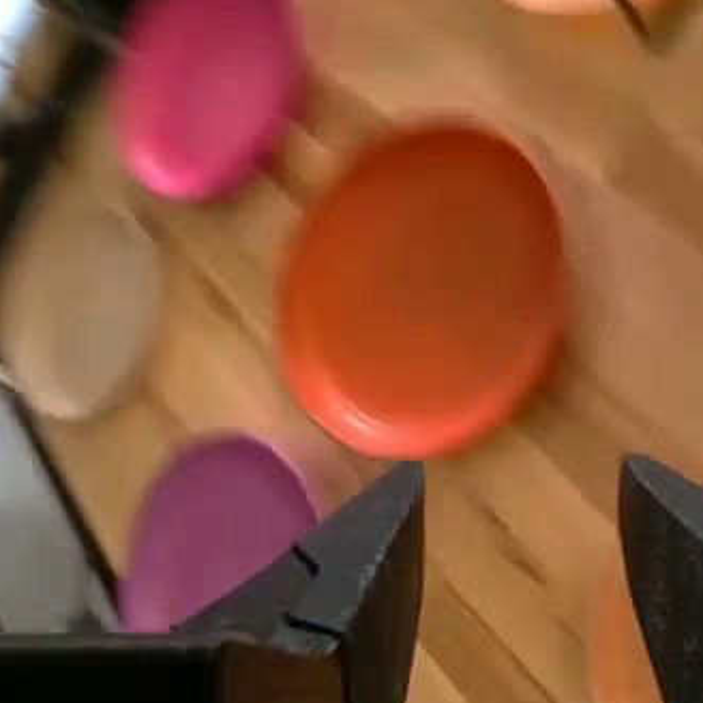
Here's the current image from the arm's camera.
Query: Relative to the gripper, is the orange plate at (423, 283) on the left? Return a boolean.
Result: True
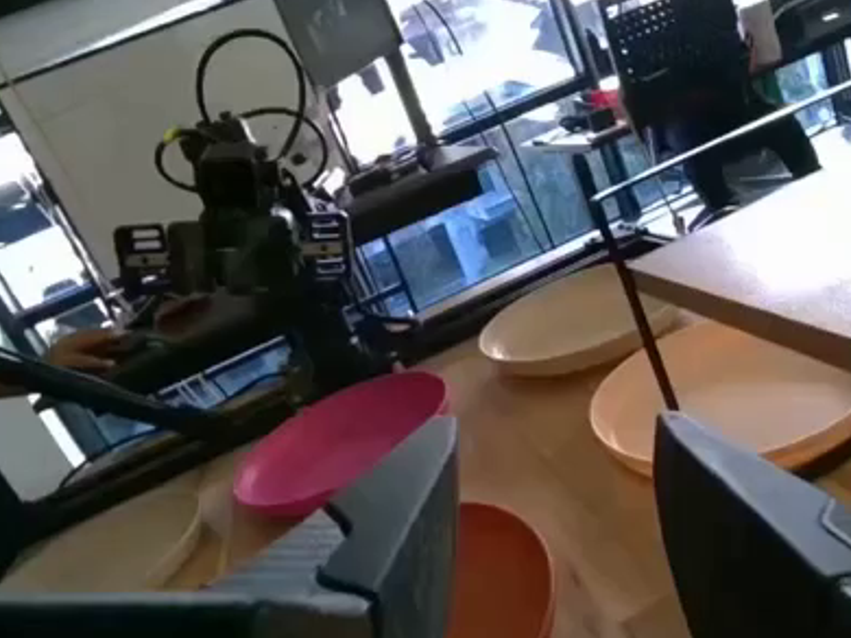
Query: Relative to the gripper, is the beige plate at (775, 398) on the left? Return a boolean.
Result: False
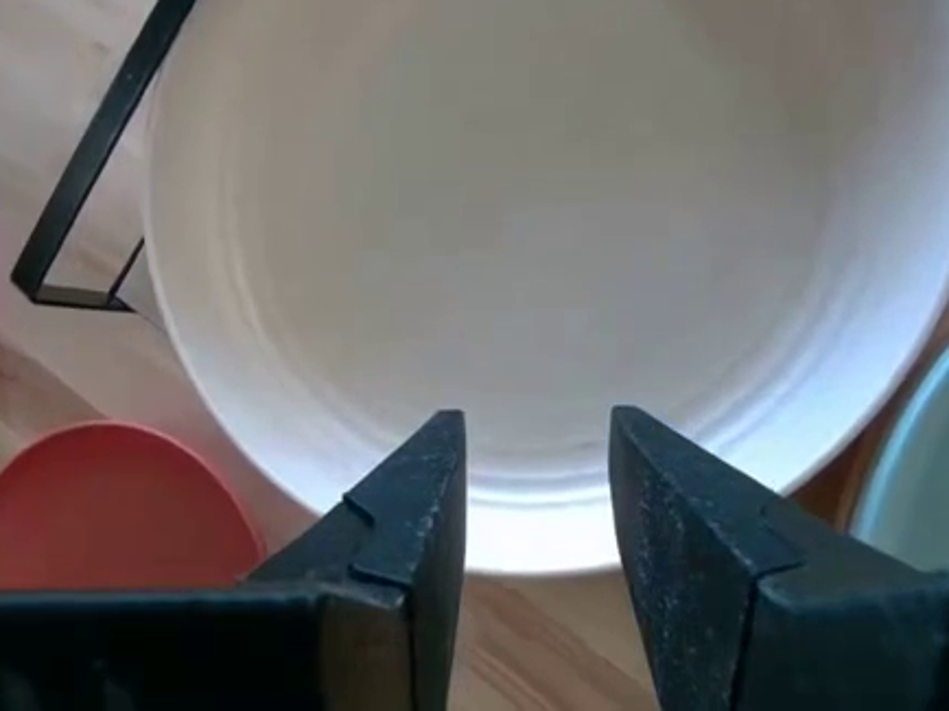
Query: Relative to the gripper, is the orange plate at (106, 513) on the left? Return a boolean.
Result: True
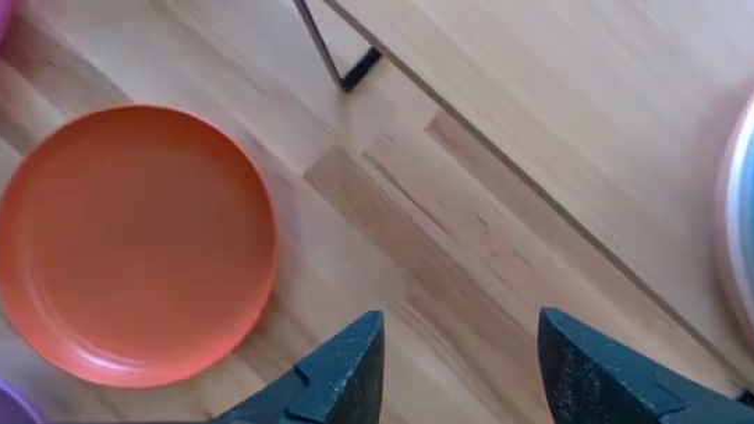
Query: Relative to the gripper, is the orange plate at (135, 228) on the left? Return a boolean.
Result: True
